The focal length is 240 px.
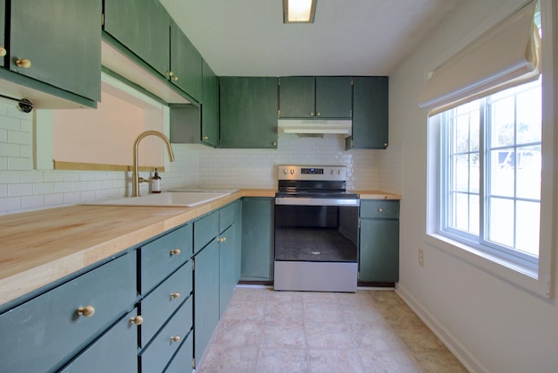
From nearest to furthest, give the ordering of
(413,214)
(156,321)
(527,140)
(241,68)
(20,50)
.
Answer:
1. (20,50)
2. (156,321)
3. (527,140)
4. (413,214)
5. (241,68)

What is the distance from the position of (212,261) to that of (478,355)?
158 cm

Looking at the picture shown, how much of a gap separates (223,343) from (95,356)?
1.15m

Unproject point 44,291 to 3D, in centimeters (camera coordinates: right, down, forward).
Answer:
(-47, 21, 48)

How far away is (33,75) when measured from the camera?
742 mm

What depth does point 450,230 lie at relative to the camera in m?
1.70

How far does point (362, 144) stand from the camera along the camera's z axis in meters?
2.53

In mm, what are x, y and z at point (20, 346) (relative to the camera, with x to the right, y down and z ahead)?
(-468, 289, 436)

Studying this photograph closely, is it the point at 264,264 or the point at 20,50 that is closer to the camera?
the point at 20,50

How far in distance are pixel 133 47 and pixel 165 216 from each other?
2.85 ft

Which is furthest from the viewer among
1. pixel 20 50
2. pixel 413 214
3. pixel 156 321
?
pixel 413 214

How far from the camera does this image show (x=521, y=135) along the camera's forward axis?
1.14 metres

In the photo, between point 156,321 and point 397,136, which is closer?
point 156,321

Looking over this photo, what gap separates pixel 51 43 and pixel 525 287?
2.05 m

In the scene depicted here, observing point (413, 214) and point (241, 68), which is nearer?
point (413, 214)

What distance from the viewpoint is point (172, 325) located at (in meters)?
1.01

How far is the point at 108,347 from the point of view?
651 mm

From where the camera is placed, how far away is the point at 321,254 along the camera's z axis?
229 centimetres

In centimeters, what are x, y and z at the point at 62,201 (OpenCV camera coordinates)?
(-108, 8, 120)

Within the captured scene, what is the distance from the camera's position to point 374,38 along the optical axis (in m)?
1.81

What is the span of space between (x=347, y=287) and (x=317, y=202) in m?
0.86

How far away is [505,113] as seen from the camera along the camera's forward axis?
125cm

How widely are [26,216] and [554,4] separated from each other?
2.22 metres
